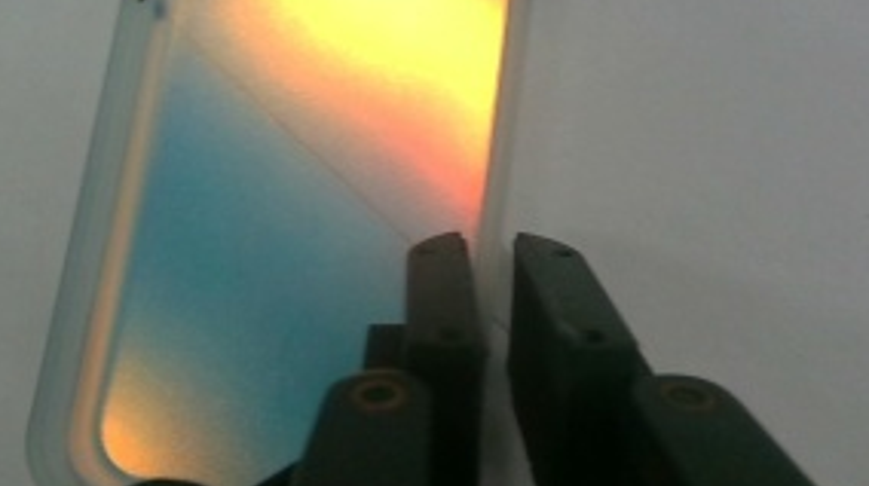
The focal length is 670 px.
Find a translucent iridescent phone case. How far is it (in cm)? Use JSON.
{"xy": [295, 145], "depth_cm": 12.4}
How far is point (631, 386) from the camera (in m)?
0.070
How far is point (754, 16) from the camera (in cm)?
11.6
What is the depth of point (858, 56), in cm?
11.2
